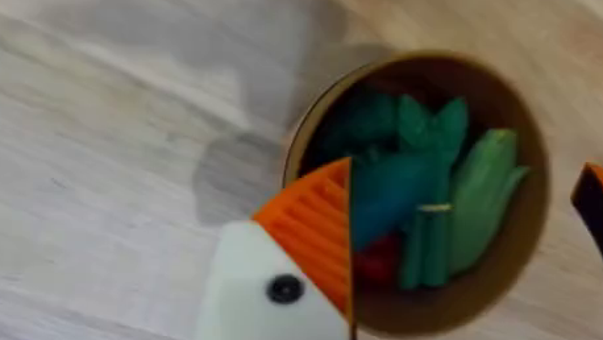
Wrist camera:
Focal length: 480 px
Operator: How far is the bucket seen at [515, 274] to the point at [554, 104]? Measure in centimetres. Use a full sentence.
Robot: The Euclidean distance from the bucket seen at [515, 274] to the point at [554, 104] measures 16.8 centimeters.
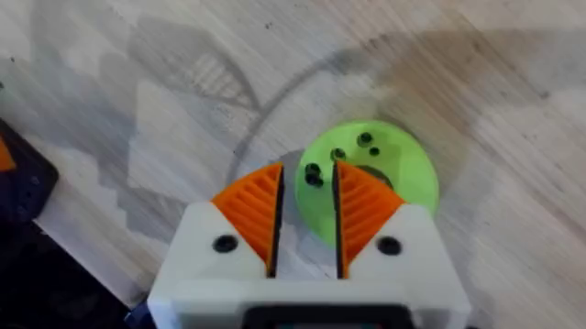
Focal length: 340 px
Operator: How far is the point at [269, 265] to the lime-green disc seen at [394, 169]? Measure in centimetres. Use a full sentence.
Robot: The Euclidean distance from the point at [269, 265] to the lime-green disc seen at [394, 169] measures 9.9 centimeters.
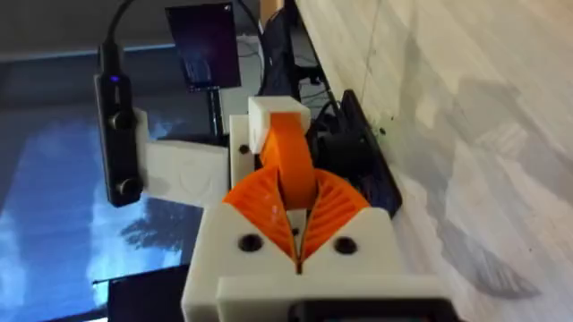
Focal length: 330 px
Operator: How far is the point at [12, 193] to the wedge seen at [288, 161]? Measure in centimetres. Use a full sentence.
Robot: The Euclidean distance from the point at [12, 193] to the wedge seen at [288, 161] measures 286.1 centimeters.
